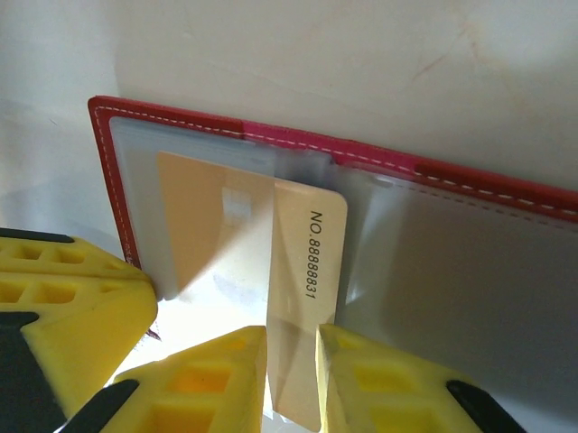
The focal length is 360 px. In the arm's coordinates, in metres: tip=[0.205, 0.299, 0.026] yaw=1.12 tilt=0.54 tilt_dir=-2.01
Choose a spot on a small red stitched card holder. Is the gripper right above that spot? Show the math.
Small red stitched card holder: pixel (470, 176)
Spot straight below the gripper: (298, 336)
Gap right in the picture ≈ 0.031 m
Gap up in the picture ≈ 0.050 m
Picture right, in the arm's axes = (cos(yaw), sin(yaw)) = (cos(1.12), sin(1.12)) = (0.436, 0.900)
Picture up, in the arm's axes = (-sin(yaw), cos(yaw)) = (-0.900, 0.436)
Move = gap right × picture right + gap up × picture up = 0.031 × (0.436, 0.900) + 0.050 × (-0.900, 0.436) = (-0.031, 0.050) m
Goal = tip + move = (0.205, 0.299) + (-0.031, 0.050) = (0.174, 0.349) m
Length of the move = √((-0.031)² + 0.050²) = 0.059 m
Lined up (within 0.02 m)? 0.059 ≥ 0.02, so no
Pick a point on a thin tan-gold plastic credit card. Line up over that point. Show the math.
Thin tan-gold plastic credit card: pixel (307, 244)
Spot straight below the gripper: (298, 336)
Gap right in the picture ≈ 0.002 m
Gap up in the picture ≈ 0.030 m
Picture right, in the arm's axes = (cos(yaw), sin(yaw)) = (cos(1.12), sin(1.12)) = (0.436, 0.900)
Picture up, in the arm's axes = (-sin(yaw), cos(yaw)) = (-0.900, 0.436)
Move = gap right × picture right + gap up × picture up = 0.002 × (0.436, 0.900) + 0.030 × (-0.900, 0.436) = (-0.026, 0.015) m
Goal = tip + move = (0.205, 0.299) + (-0.026, 0.015) = (0.179, 0.314) m
Length of the move = √((-0.026)² + 0.015²) = 0.030 m
Lined up before the move (within 0.02 m)? 0.030 ≥ 0.02, so no
